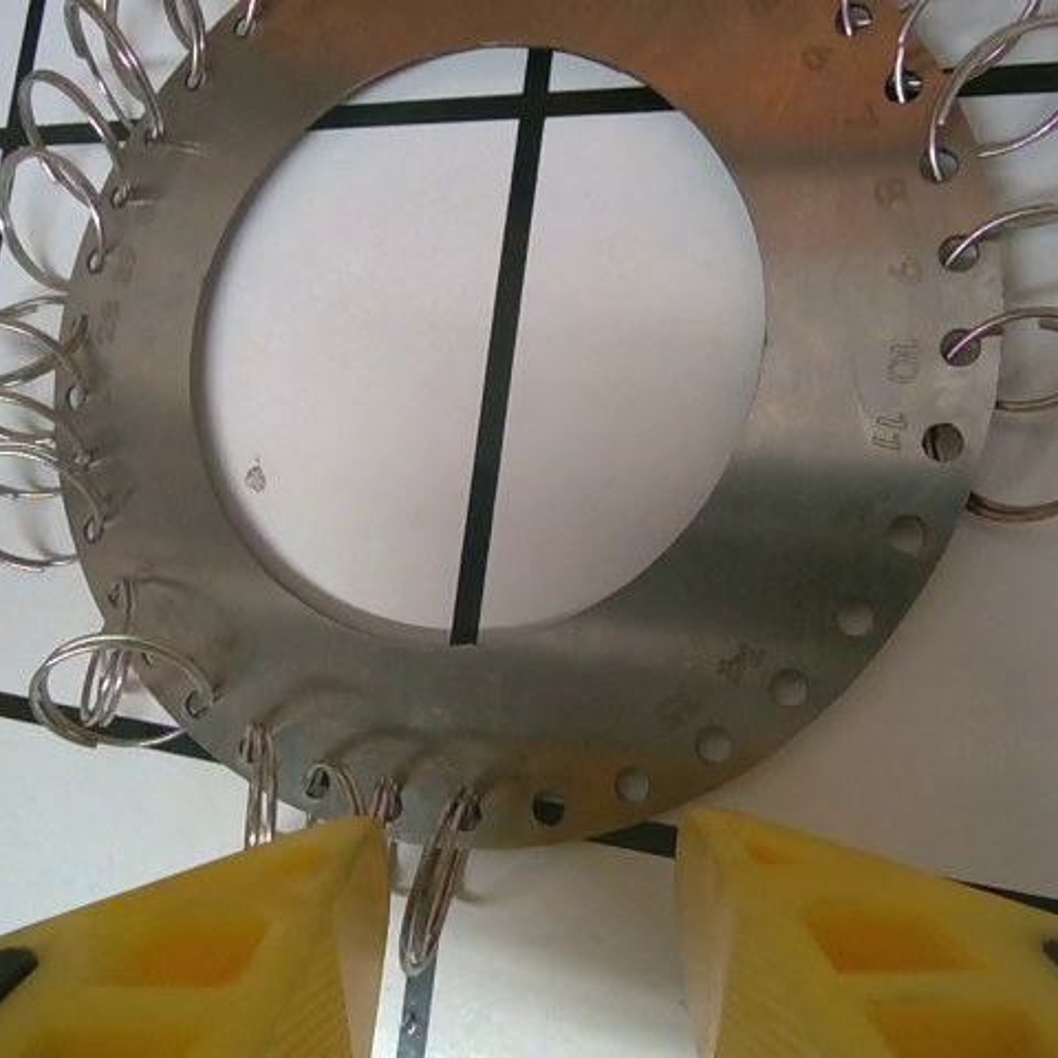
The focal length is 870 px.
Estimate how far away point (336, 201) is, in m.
0.135
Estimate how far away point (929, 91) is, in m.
0.107
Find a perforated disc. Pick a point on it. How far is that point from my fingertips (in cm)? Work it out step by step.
Where the fingertips would meet: pixel (529, 859), depth ≈ 9.3 cm
Perforated disc: pixel (631, 706), depth ≈ 11.1 cm
Ahead = object depth - fingertip depth = 11.1 - 9.3 = 1.8 cm
Right of the fingertips ≈ 1.3 cm
Down from the fingertips ≈ -1.3 cm
Straight-line distance = sqrt(ahead^2 + right^2 + down^2) = sqrt(1.8^2 + 1.3^2 + (-1.3)^2) = 2.6 cm
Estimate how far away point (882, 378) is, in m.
0.107
